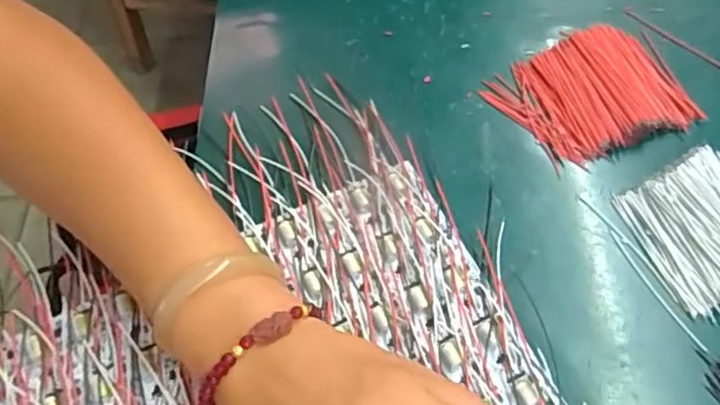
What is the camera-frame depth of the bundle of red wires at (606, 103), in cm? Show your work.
Opposite edges: (479, 91), (705, 116)
Real size across the view ≈ 14.9 cm
Size in pixels = √((705 − 479)² + (116 − 91)²) = 227 px
Focal length ≈ 600 px
Distance = focal length × real size / size in pixels = 600 × 14.9 / 227 = 39.4 cm
